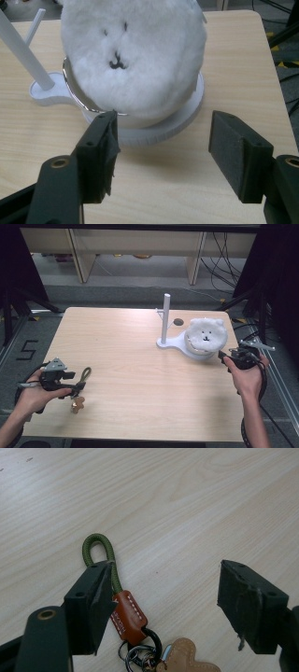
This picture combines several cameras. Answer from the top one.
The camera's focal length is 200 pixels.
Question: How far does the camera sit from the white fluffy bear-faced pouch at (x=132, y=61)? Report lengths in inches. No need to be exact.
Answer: 6 inches

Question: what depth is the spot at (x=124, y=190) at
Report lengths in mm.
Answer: 211 millimetres

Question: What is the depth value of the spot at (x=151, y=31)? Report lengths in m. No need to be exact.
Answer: 0.14 metres

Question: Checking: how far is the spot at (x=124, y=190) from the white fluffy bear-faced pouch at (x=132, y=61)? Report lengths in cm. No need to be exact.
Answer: 13 centimetres

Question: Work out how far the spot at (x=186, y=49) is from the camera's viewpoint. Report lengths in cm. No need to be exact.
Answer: 12 centimetres

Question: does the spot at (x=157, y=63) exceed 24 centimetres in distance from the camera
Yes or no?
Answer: No

